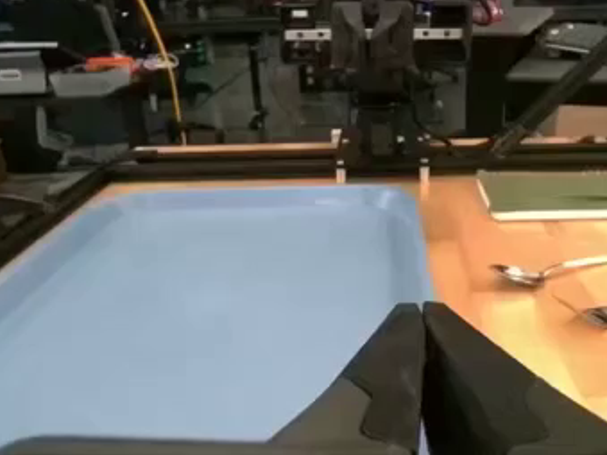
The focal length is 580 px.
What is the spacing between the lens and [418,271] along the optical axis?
48.7 cm

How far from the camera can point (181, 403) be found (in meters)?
0.390

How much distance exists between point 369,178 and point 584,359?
0.435 meters

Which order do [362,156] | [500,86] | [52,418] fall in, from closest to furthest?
[52,418] < [362,156] < [500,86]

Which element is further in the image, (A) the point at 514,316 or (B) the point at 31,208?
(B) the point at 31,208

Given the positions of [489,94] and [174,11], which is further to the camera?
[174,11]

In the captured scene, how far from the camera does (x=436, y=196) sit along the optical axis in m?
0.750

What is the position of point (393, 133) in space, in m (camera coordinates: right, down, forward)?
(0.121, -0.126, 0.768)

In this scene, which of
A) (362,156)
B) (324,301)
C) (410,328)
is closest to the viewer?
(410,328)

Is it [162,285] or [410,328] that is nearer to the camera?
[410,328]

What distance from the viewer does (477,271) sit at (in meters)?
0.541

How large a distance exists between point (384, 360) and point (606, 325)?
427 millimetres

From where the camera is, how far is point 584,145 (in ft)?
2.669

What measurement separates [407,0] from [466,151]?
0.327m

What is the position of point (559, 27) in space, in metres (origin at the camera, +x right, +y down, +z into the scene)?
(0.671, -0.524, 1.451)

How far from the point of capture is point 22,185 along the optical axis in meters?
4.077

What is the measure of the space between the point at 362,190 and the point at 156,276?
249 mm

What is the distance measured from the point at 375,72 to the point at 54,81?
2.205m

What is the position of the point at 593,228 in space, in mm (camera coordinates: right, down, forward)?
(323, 1, 613)

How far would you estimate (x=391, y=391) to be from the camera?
0.229 ft

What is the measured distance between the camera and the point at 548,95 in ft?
2.777

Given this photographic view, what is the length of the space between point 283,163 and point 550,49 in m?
0.904

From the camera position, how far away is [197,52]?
4.020 m
